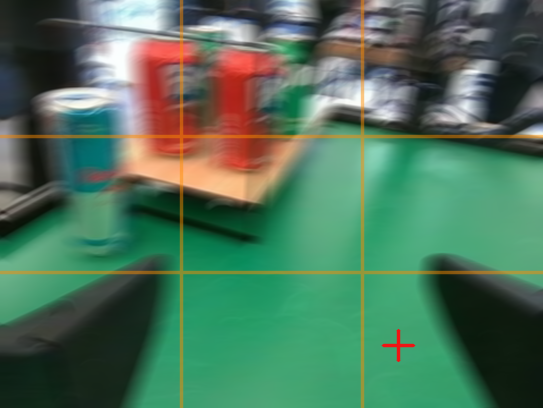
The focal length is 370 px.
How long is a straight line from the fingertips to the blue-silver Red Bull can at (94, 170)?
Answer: around 0.234 meters
